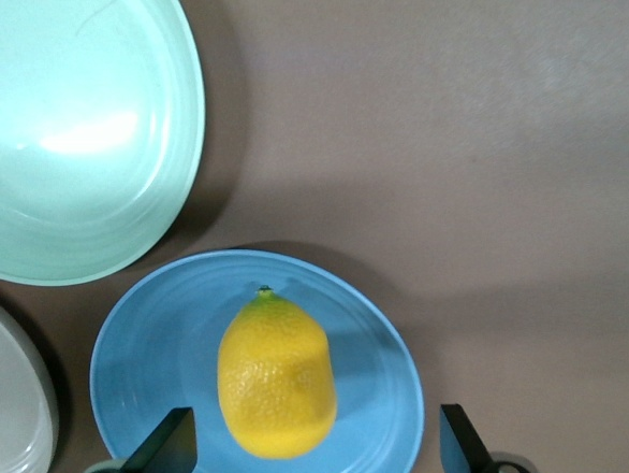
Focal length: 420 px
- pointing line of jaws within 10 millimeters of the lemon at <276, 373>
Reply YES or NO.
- NO.
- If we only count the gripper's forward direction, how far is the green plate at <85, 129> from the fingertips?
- 77 millimeters or so.
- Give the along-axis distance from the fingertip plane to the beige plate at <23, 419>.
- About 109 millimeters along the axis.
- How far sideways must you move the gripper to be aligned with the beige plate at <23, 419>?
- 206 millimeters to the left, roughly.
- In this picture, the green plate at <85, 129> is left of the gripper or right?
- The answer is left.
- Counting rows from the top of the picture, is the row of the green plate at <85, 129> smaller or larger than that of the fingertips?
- The row number is smaller for the green plate at <85, 129>.
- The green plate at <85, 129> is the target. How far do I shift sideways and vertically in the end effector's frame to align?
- Go 131 millimeters to the left and 123 millimeters up.
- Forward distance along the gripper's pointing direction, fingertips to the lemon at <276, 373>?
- 22 millimeters along the approach axis.
